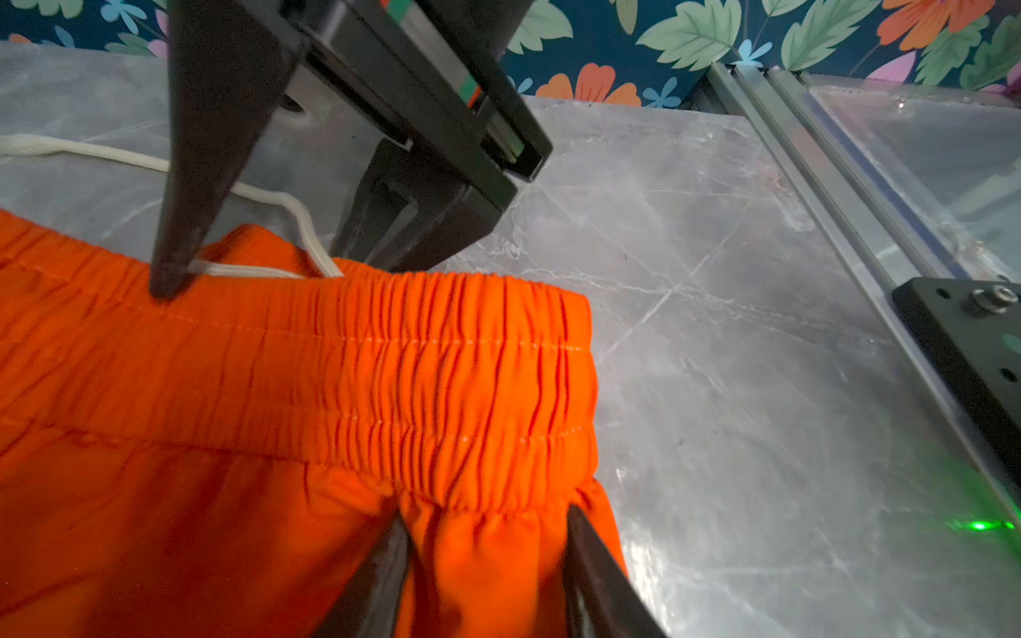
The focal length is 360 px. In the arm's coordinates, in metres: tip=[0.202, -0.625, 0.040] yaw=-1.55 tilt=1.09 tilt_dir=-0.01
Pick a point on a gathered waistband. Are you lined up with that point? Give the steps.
Gathered waistband: pixel (442, 375)
Spot straight below the gripper: (486, 528)
Gap right in the image ≈ -0.013 m
Gap up in the image ≈ 0.028 m
Image right, in the arm's axes = (cos(yaw), sin(yaw)) = (cos(-1.55), sin(-1.55)) = (0.021, -1.000)
Image up, in the arm's axes = (-sin(yaw), cos(yaw)) = (1.000, 0.021)
Move = gap right × image right + gap up × image up = -0.013 × (0.021, -1.000) + 0.028 × (1.000, 0.021) = (0.028, 0.014) m
Goal = tip + move = (0.202, -0.625) + (0.028, 0.014) = (0.230, -0.611) m
Distance to move = √(0.028² + 0.014²) = 0.031 m
Lined up (within 0.02 m)? 0.031 ≥ 0.02, so no
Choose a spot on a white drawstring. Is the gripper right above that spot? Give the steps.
White drawstring: pixel (110, 152)
Spot straight below the gripper: (486, 528)
Gap right in the image ≈ -0.192 m
Gap up in the image ≈ 0.161 m
Image right, in the arm's axes = (cos(yaw), sin(yaw)) = (cos(-1.55), sin(-1.55)) = (0.021, -1.000)
Image up, in the arm's axes = (-sin(yaw), cos(yaw)) = (1.000, 0.021)
Move = gap right × image right + gap up × image up = -0.192 × (0.021, -1.000) + 0.161 × (1.000, 0.021) = (0.157, 0.195) m
Goal = tip + move = (0.202, -0.625) + (0.157, 0.195) = (0.359, -0.430) m
Distance to move = √(0.157² + 0.195²) = 0.250 m
Lined up (within 0.02 m)? 0.250 ≥ 0.02, so no
